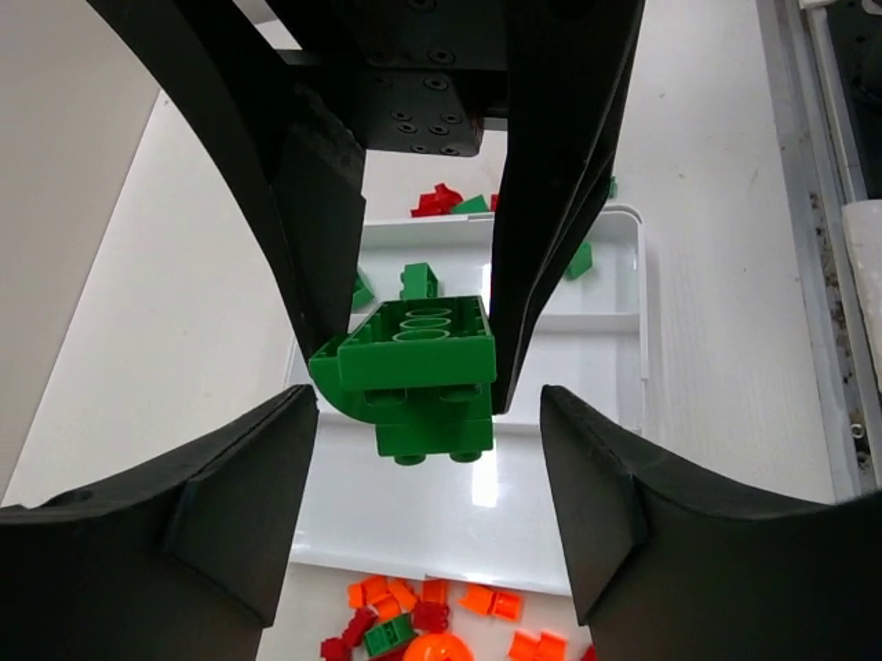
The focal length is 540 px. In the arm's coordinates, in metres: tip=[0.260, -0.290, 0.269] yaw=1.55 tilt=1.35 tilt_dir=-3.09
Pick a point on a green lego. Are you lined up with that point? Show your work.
Green lego: at (418, 278)
Going straight down, the gripper lands at: (551, 514)
Offset right in the image ~ -0.081 m
Offset up in the image ~ 0.176 m
Image right, in the arm's axes = (cos(yaw), sin(yaw)) = (cos(1.55), sin(1.55)) = (0.021, 1.000)
Image up, in the arm's axes = (-sin(yaw), cos(yaw)) = (-1.000, 0.021)
Move = offset right * image right + offset up * image up = -0.081 * (0.021, 1.000) + 0.176 * (-1.000, 0.021) = (-0.178, -0.077) m
Goal = tip + move = (0.260, -0.290) + (-0.178, -0.077) = (0.082, -0.367) m
Distance to move = sqrt((-0.178)**2 + (-0.077)**2) = 0.194 m
Lined up (within 0.02 m)? 0.194 >= 0.02, so no
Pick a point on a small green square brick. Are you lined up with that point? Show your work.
Small green square brick: at (583, 269)
Going straight down, the gripper lands at: (551, 514)
Offset right in the image ~ 0.044 m
Offset up in the image ~ 0.180 m
Image right, in the arm's axes = (cos(yaw), sin(yaw)) = (cos(1.55), sin(1.55)) = (0.021, 1.000)
Image up, in the arm's axes = (-sin(yaw), cos(yaw)) = (-1.000, 0.021)
Move = offset right * image right + offset up * image up = 0.044 * (0.021, 1.000) + 0.180 * (-1.000, 0.021) = (-0.179, 0.048) m
Goal = tip + move = (0.260, -0.290) + (-0.179, 0.048) = (0.081, -0.242) m
Distance to move = sqrt((-0.179)**2 + 0.048**2) = 0.185 m
Lined up (within 0.02 m)? 0.185 >= 0.02, so no
